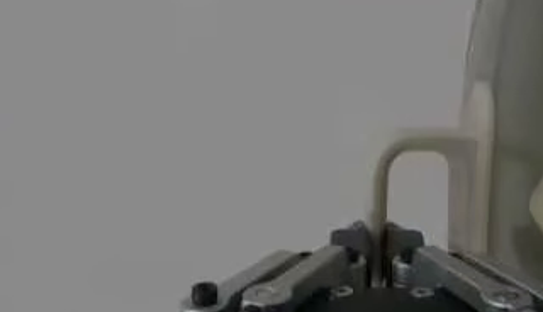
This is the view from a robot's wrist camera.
**Question:** In this photo, does the point at (97, 246) lie less than 42 centimeters from the point the shot was taken from? Reply YES or NO.
**Answer:** NO

**Question:** So how far away from us is the point at (129, 202) in this picture? A rough figure will do.
**Answer:** 54 centimeters

**Question:** Find the distance between the white handle at (416, 178) and the camera. A rough figure will do.
**Answer:** 52 centimeters

